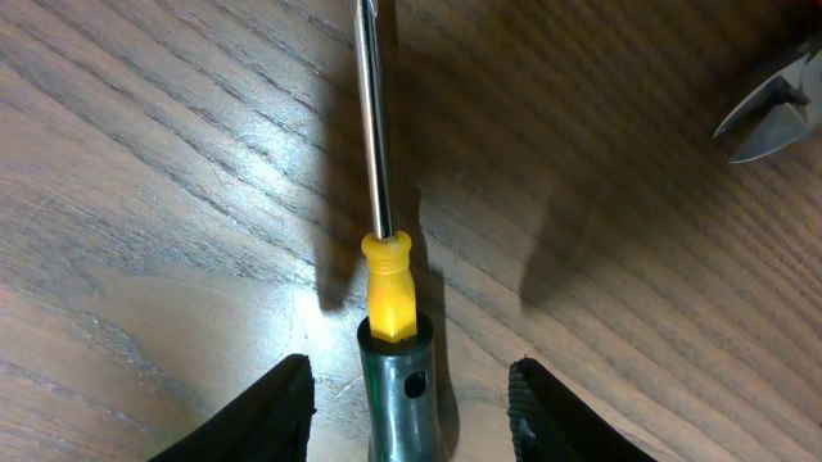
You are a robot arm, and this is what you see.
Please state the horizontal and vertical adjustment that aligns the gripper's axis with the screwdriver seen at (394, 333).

0.003 metres to the left, 0.011 metres up

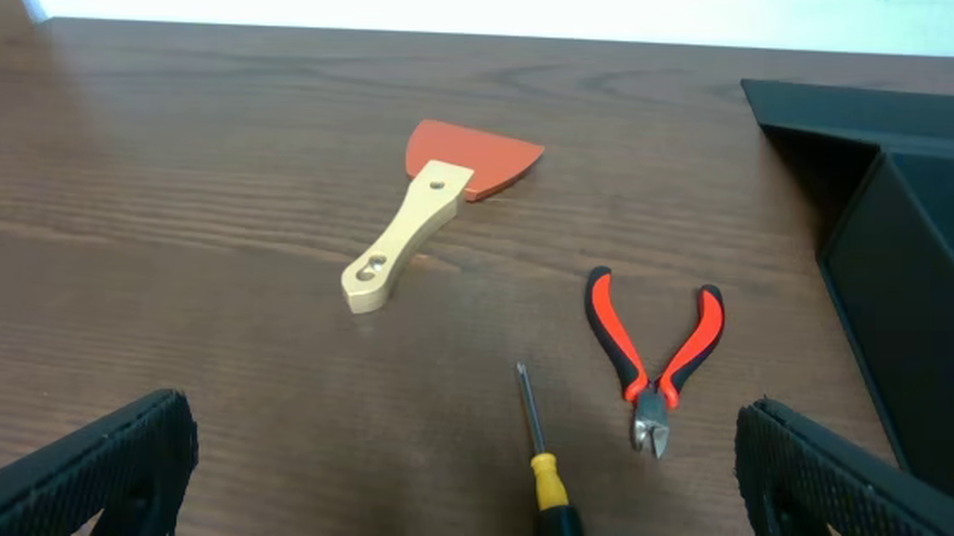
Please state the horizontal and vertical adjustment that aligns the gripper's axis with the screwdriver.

0.036 metres to the right, 0.117 metres down

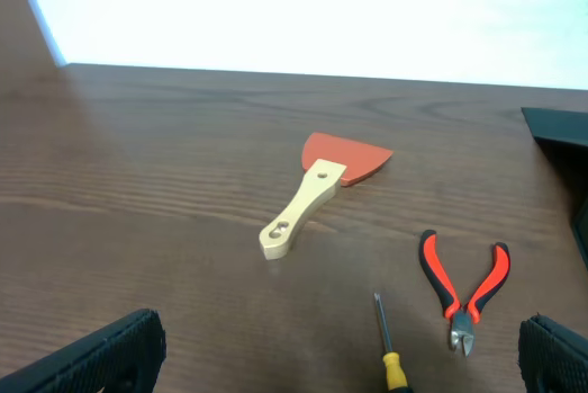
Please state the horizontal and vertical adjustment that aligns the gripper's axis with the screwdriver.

0.034 metres to the right, 0.118 metres down

